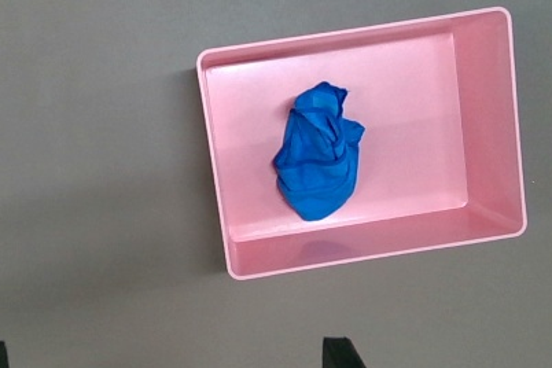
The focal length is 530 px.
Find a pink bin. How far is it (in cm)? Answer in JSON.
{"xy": [431, 81], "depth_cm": 63.3}
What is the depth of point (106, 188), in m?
0.644
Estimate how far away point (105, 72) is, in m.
0.625
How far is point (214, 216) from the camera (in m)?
0.650
